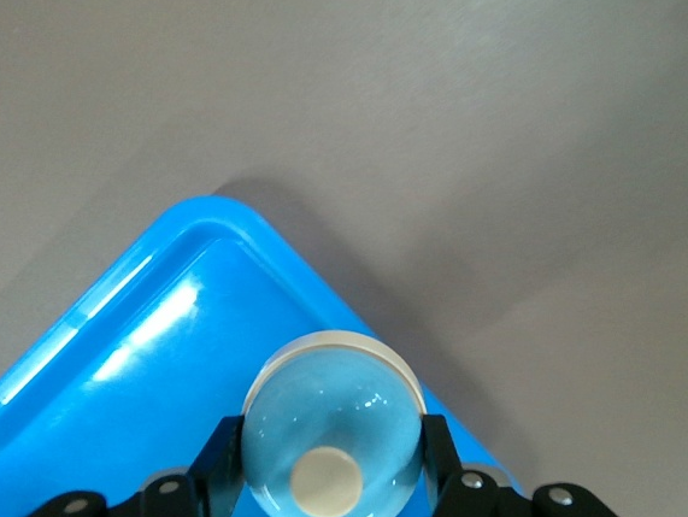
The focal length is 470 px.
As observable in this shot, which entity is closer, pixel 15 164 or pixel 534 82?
pixel 534 82

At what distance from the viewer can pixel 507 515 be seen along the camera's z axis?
0.104 metres

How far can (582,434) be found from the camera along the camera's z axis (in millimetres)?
273

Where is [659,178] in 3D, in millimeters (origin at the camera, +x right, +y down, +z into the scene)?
(172, -43, 246)

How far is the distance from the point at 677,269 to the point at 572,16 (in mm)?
150

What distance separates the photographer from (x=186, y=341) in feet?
0.897

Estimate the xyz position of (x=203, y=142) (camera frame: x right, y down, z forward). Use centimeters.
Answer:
(-7.6, -6.3, 25.6)

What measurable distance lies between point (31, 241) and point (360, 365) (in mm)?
229

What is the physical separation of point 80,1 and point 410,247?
0.709 feet

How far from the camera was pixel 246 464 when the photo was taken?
0.138 metres

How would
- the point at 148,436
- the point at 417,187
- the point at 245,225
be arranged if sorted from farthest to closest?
the point at 148,436 > the point at 417,187 > the point at 245,225

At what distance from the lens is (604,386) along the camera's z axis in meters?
0.267

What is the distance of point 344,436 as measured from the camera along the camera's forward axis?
0.414 ft

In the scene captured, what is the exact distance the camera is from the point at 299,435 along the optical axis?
0.128 m

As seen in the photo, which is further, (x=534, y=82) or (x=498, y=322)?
(x=498, y=322)

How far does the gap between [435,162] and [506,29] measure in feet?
0.250

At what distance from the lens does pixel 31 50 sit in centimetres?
25.3
